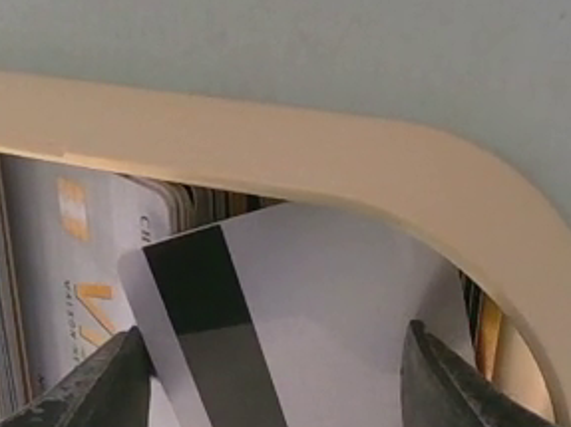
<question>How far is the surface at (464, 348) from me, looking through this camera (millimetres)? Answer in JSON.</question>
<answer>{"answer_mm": 143}</answer>
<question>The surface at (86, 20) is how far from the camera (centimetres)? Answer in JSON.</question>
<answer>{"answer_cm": 17.8}</answer>
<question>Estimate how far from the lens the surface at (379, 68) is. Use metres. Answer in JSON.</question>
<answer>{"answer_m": 0.154}</answer>
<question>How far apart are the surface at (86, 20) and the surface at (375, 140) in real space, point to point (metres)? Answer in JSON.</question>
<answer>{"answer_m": 0.073}</answer>
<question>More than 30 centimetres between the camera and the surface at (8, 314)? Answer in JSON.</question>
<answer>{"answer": false}</answer>
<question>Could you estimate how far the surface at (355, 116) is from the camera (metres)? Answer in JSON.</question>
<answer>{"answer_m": 0.150}</answer>
